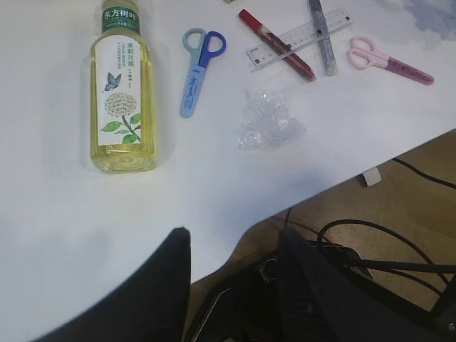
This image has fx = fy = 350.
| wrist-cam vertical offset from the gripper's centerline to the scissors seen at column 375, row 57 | Up 0.03 metres. |
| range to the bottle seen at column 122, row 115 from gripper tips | 0.24 metres. |
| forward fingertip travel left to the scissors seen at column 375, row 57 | 0.39 metres. |
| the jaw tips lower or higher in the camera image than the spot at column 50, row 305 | Higher. |
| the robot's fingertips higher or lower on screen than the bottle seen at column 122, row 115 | Lower. |
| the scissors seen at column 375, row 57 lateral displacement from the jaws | Right 0.19 metres. |
